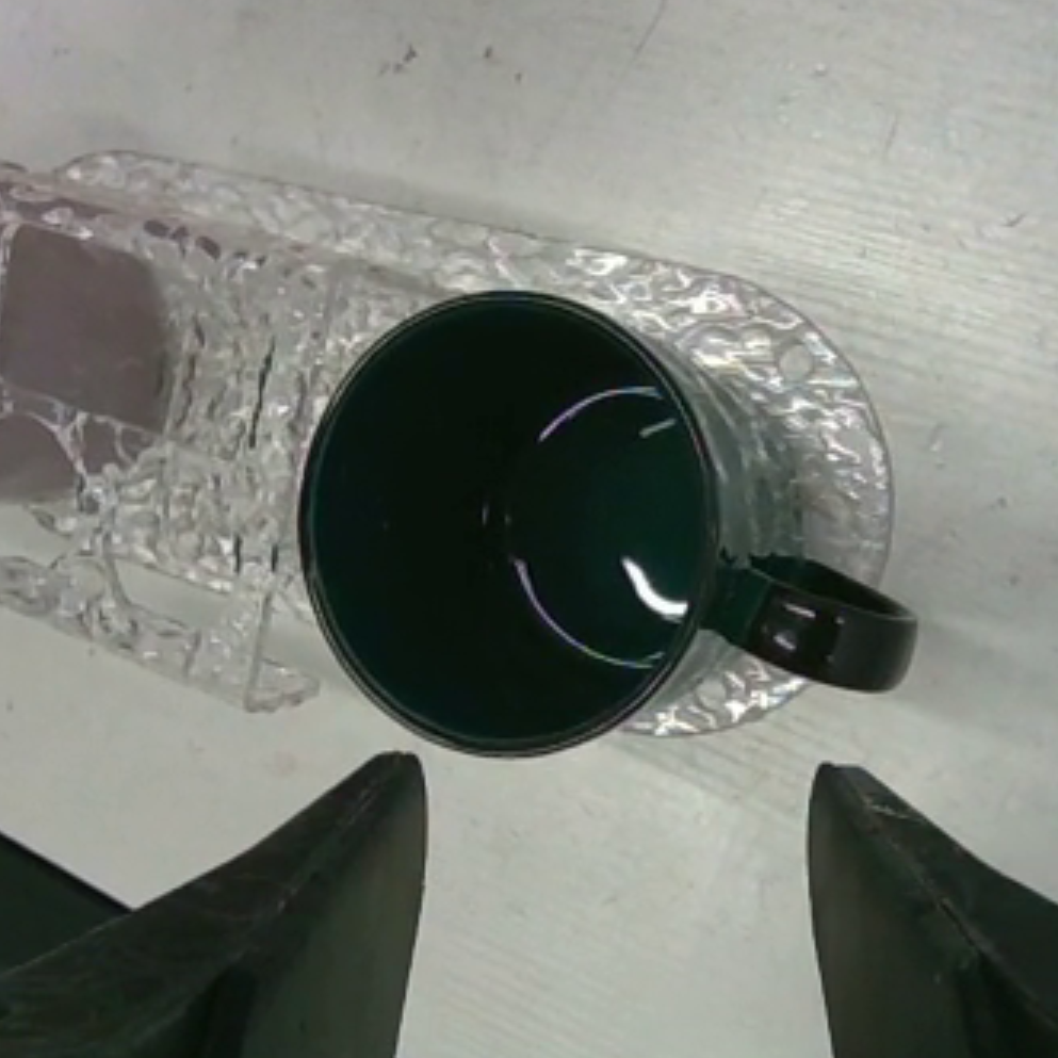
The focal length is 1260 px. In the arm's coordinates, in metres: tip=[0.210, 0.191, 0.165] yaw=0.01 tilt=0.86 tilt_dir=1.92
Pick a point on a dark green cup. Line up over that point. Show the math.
Dark green cup: at (554, 513)
Spot straight below the gripper: (798, 697)
Gap right in the image ≈ -0.080 m
Gap up in the image ≈ 0.036 m
Image right, in the arm's axes = (cos(yaw), sin(yaw)) = (cos(0.01), sin(0.01)) = (1.000, 0.010)
Image up, in the arm's axes = (-sin(yaw), cos(yaw)) = (-0.010, 1.000)
Move = gap right · image right + gap up · image up = -0.080 · (1.000, 0.010) + 0.036 · (-0.010, 1.000) = (-0.080, 0.035) m
Target = tip + move = (0.210, 0.191) + (-0.080, 0.035) = (0.130, 0.226) m
Distance to move = √((-0.080)² + 0.035²) = 0.087 m
Already lined up (within 0.02 m)? 0.087 ≥ 0.02, so no
